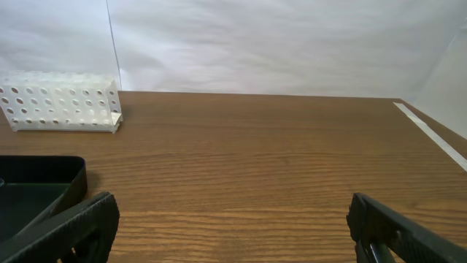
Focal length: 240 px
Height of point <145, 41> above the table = 12.2 cm
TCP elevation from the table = 17.5 cm
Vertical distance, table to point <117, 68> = 5.5 cm
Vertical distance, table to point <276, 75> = 5.3 cm
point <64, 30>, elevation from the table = 13.7 cm
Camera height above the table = 25.2 cm
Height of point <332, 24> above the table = 18.3 cm
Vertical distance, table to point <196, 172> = 0.0 cm
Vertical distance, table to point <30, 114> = 3.3 cm
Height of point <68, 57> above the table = 7.7 cm
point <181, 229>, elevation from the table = 0.0 cm
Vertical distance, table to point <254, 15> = 19.0 cm
